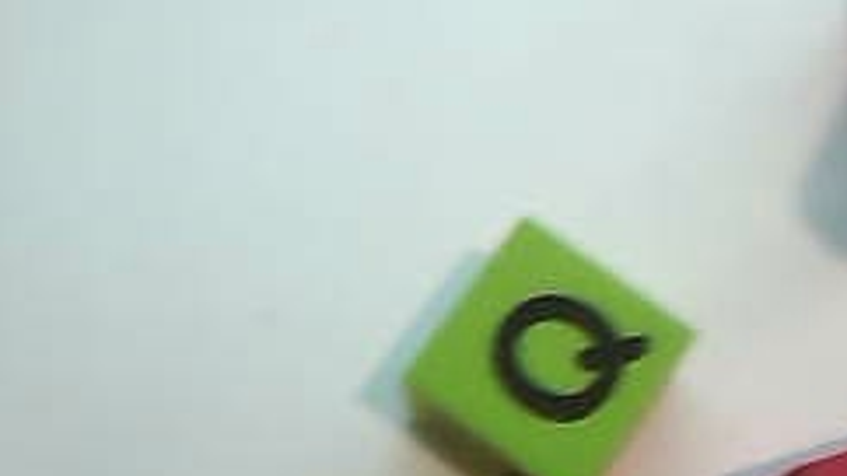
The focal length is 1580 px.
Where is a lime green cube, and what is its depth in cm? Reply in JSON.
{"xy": [547, 365], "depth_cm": 37.2}
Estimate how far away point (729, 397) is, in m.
0.422
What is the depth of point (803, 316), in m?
0.429
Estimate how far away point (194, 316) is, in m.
0.421
